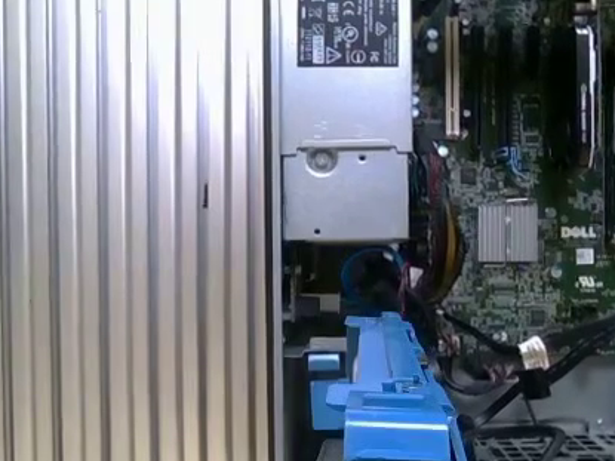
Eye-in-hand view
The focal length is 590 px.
> Is distance camera to point [181, 323] smaller than 20 cm? (Y/N)
N
> Need depth of point [85, 307] from the camera. I need it in centimetres. Round it.
47 cm
> How far away does point [144, 338] sit from the point where this was shot? I need it in centimetres. Round it.
46 cm
> Estimate how far from the lens point [79, 298] is. I need it in centimetres. Round it.
47 cm
> Is point [517, 88] at less than 22 cm from the camera? (Y/N)
N
> If I'm looking through this camera, how far away is point [528, 423]? I need it in centimetres. Round it.
43 cm
> what is distance of point [239, 40] to the camera
I need it in centimetres. Round it.
47 cm
> Find the real distance, not the image one, between point [144, 338] and point [239, 40]. I need it in centimetres. Round it.
24 cm
